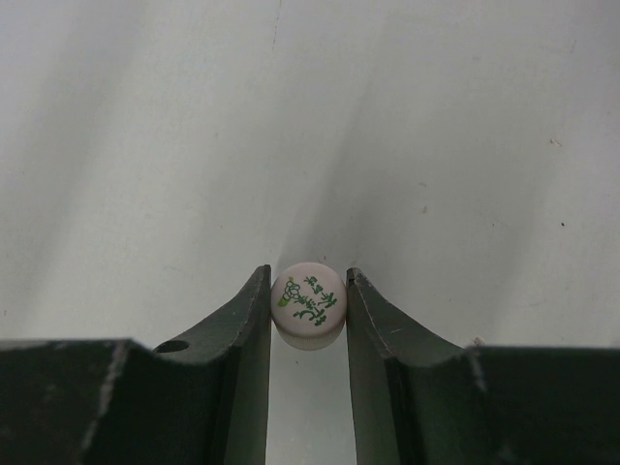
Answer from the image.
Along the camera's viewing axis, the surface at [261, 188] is 17.3 cm out.
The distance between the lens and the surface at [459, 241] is 15.5 cm.
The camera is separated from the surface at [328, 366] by 15.8 cm.
